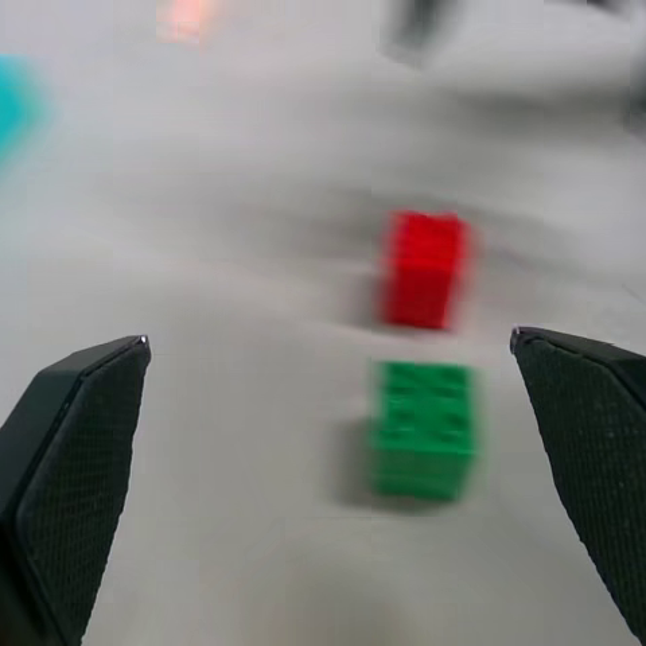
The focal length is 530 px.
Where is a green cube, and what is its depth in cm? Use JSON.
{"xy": [424, 428], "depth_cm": 15.4}
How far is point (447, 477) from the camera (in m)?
0.158
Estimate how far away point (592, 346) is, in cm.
8.4
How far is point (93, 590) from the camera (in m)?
0.072
